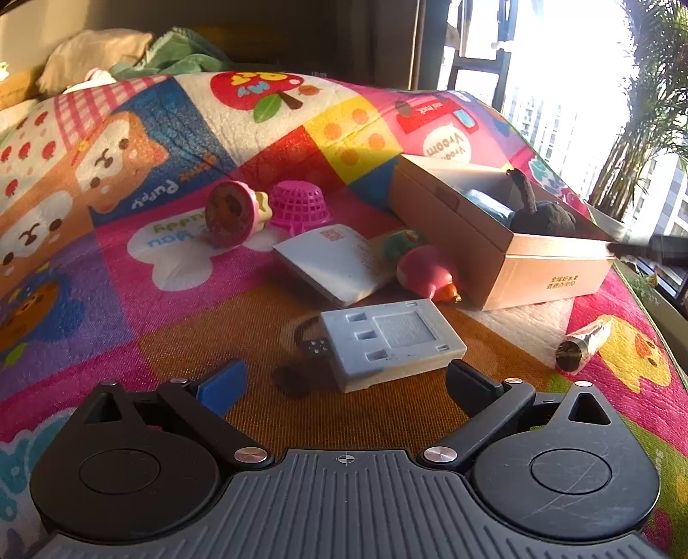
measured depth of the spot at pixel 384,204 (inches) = 15
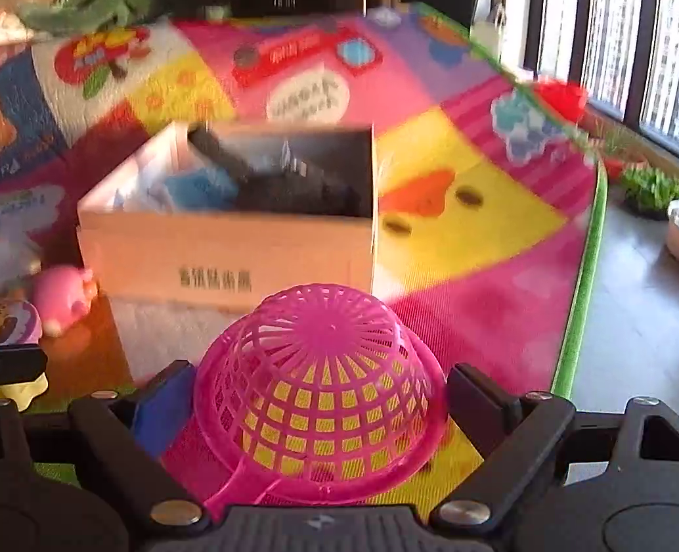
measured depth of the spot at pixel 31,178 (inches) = 19
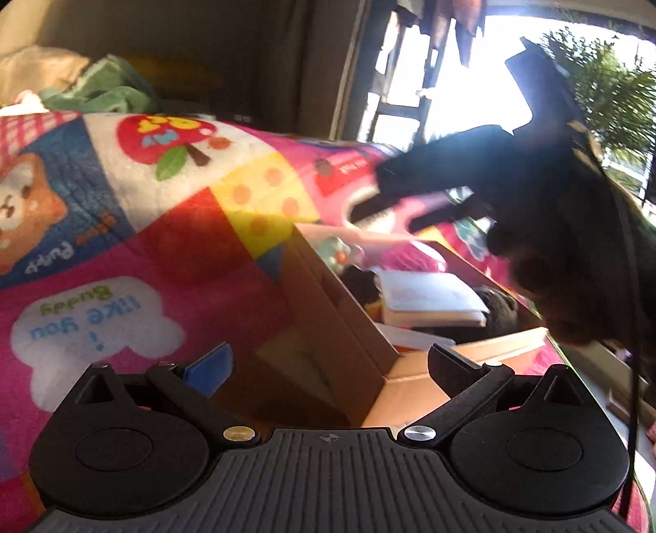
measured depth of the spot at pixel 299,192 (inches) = 14
